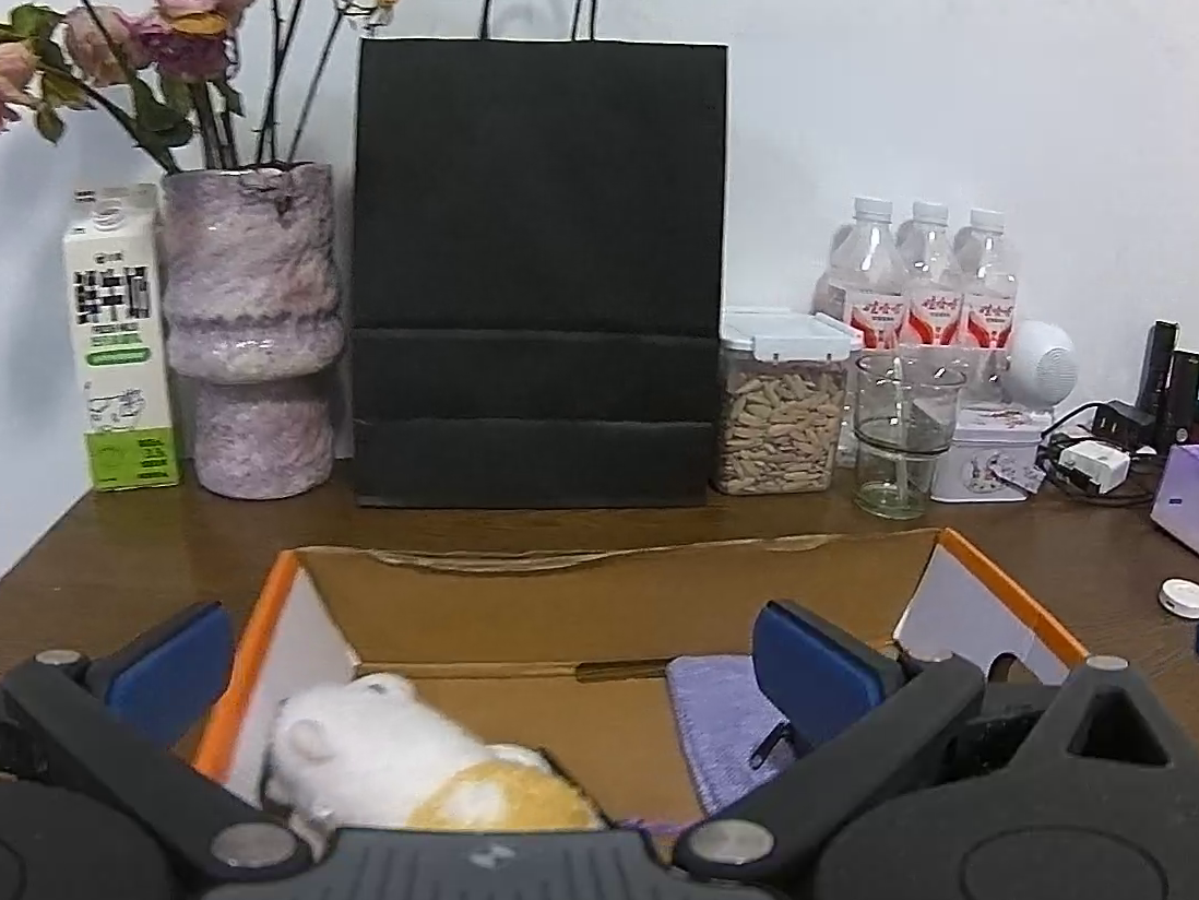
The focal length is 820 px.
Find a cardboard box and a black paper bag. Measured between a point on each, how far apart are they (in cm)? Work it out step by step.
Cardboard box: at (553, 653), depth ≈ 38.7 cm
Black paper bag: at (541, 194), depth ≈ 53.6 cm
Gap across the image ≈ 26.3 cm
Depth gap = 53.6 − 38.7 = 14.9 cm
Total distance = √(gap across the image² + depth gap²) = √(26.3² + 14.9²) = 30.2 cm
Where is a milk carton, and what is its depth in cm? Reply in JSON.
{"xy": [109, 238], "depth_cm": 54.9}
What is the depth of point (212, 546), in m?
0.52
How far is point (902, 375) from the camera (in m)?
0.59
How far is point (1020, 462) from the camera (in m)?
0.57
